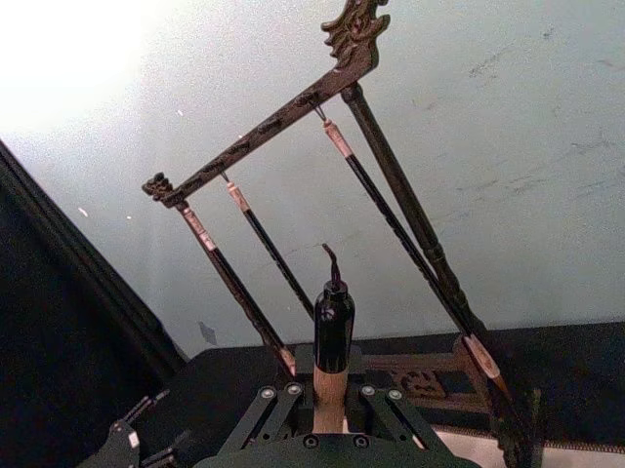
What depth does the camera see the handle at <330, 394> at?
139mm

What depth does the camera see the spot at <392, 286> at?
525mm

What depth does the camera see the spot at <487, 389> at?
279mm

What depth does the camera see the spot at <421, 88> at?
368mm

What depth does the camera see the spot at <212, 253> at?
402mm

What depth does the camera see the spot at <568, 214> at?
359mm

